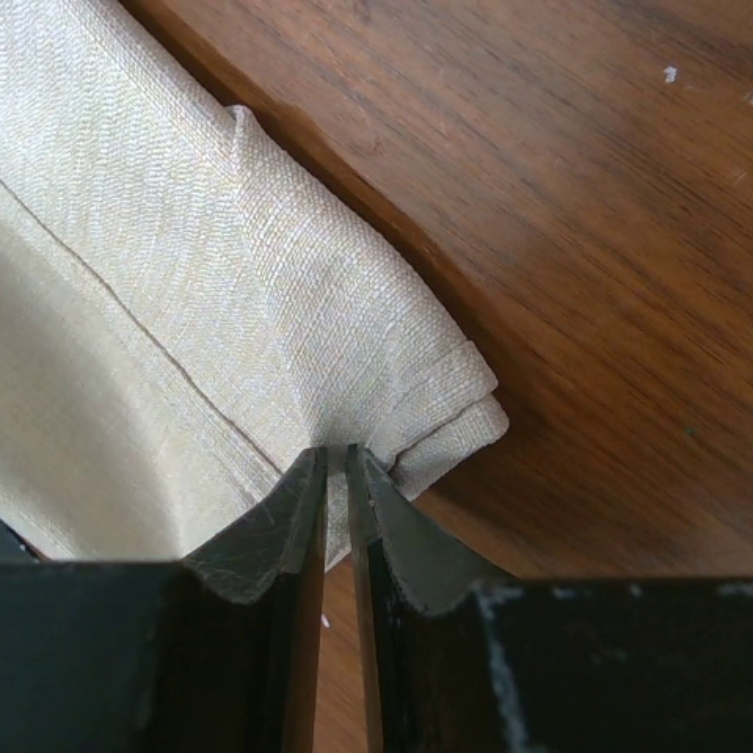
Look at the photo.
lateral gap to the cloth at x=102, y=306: 67 mm left
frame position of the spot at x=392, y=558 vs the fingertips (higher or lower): lower
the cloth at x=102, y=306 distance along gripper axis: 47 mm
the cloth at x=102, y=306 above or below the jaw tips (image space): above
